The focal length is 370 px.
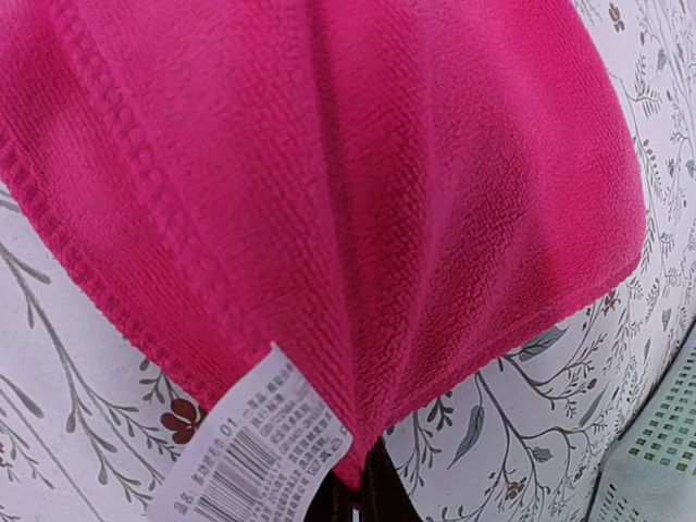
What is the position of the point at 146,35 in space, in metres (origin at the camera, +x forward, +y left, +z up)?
(0.056, 0.040, 0.044)

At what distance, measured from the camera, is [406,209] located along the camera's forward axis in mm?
82

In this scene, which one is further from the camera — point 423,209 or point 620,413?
point 620,413

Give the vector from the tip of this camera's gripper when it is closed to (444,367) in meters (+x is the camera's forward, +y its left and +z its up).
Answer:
(0.003, -0.024, 0.023)

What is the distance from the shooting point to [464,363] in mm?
100

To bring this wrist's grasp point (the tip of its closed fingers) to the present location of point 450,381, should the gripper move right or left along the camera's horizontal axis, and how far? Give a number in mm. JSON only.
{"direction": "right", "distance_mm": 28}

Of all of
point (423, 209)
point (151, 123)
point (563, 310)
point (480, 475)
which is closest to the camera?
point (151, 123)

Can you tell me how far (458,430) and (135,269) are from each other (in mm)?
112

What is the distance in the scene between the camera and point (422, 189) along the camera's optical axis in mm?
83

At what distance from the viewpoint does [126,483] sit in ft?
0.23

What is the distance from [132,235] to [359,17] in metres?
0.07

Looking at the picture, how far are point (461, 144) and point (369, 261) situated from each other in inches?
1.54

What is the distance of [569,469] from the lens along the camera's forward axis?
0.18m

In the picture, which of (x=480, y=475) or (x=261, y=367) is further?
(x=480, y=475)

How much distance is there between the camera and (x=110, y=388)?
0.07 metres

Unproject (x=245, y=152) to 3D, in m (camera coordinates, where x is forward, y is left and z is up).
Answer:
(0.069, 0.020, 0.021)

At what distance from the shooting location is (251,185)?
7.0cm

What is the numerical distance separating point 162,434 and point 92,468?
2.3 cm

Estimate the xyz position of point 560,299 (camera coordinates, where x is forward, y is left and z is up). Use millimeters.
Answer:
(104, -67, -13)

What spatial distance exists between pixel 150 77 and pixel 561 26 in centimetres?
12.0

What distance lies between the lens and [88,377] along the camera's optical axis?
0.211 feet

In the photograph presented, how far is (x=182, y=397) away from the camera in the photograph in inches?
2.93

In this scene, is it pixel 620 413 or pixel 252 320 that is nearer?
pixel 252 320

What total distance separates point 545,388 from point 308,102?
143 mm

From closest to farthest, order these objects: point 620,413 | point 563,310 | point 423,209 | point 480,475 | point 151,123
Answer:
1. point 151,123
2. point 423,209
3. point 563,310
4. point 480,475
5. point 620,413

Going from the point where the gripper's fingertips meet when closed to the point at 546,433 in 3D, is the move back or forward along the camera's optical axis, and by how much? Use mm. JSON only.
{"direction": "forward", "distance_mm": 55}

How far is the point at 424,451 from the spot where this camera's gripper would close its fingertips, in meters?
0.03
